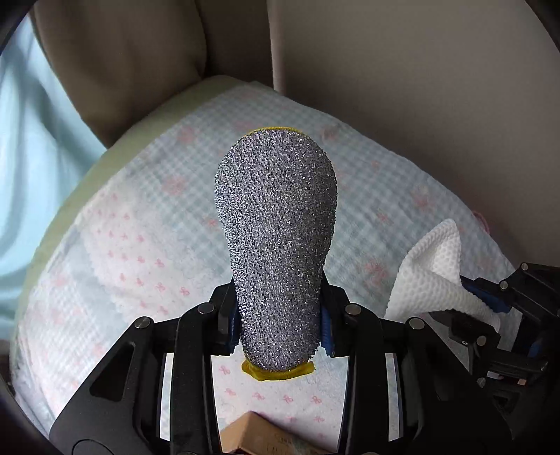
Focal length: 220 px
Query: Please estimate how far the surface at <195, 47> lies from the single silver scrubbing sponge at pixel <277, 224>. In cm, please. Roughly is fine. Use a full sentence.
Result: The actual distance between the surface at <195, 47> and the single silver scrubbing sponge at pixel <277, 224> is close to 57 cm.
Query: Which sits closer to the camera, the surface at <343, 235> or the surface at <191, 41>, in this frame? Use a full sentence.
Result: When the surface at <343, 235> and the surface at <191, 41> are compared by distance to the camera, the closer is the surface at <343, 235>.
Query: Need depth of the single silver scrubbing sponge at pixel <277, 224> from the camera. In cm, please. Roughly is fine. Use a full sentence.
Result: The single silver scrubbing sponge at pixel <277, 224> lies at roughly 8 cm from the camera.
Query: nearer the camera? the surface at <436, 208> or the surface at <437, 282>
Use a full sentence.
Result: Of the surface at <436, 208> and the surface at <437, 282>, nearest the camera position is the surface at <437, 282>.
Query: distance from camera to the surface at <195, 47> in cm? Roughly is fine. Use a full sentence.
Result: In this image, the depth of the surface at <195, 47> is roughly 39 cm.
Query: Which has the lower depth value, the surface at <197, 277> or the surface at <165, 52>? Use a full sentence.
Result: Of the surface at <197, 277> and the surface at <165, 52>, nearest the camera position is the surface at <197, 277>.
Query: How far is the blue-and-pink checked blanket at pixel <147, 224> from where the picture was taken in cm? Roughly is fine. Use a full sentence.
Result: The distance from the camera to the blue-and-pink checked blanket at pixel <147, 224> is 31 cm.
